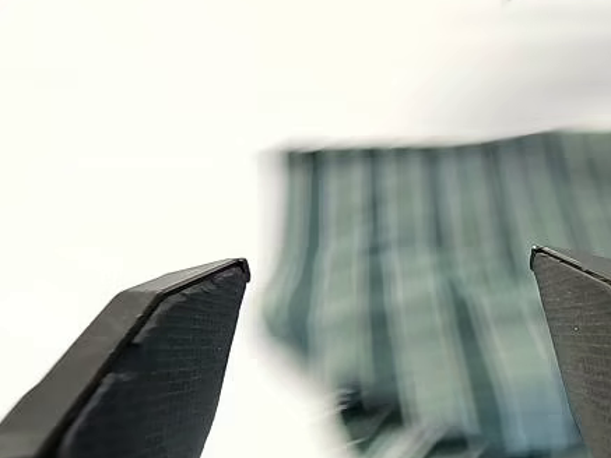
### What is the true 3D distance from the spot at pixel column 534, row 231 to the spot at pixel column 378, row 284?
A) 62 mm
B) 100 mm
B

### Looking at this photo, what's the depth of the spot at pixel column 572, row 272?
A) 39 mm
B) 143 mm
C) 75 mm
C

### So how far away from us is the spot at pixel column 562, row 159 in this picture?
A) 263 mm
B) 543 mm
A

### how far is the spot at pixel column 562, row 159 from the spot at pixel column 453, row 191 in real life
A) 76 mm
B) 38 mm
A

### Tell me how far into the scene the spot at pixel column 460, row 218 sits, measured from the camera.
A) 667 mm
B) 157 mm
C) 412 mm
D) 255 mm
D

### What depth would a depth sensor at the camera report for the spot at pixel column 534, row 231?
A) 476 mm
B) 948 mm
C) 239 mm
C

